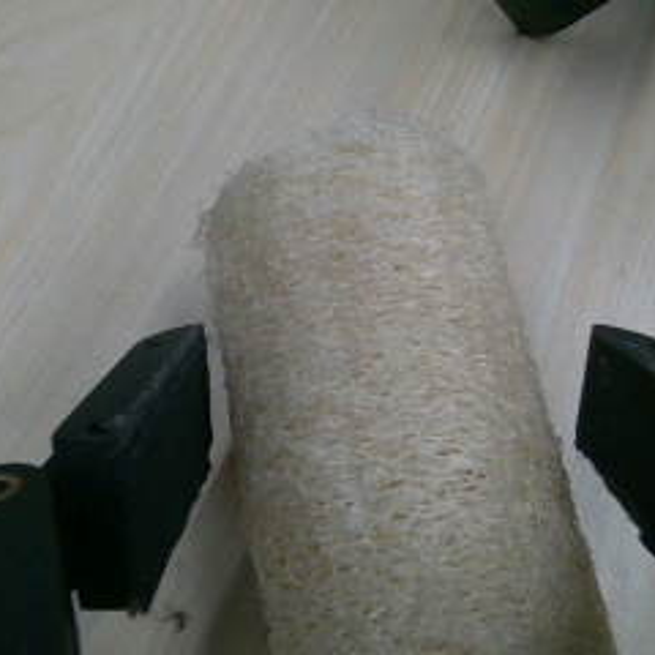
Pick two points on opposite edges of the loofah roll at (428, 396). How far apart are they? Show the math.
Actual span ≈ 4.3 cm
Edges: (237, 438), (536, 374)
Span in the image = sqrt((536 - 237)^2 + (438 - 374)^2) = 306 px
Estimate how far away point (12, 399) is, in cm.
11.9
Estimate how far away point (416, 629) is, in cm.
6.4
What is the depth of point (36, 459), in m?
0.115
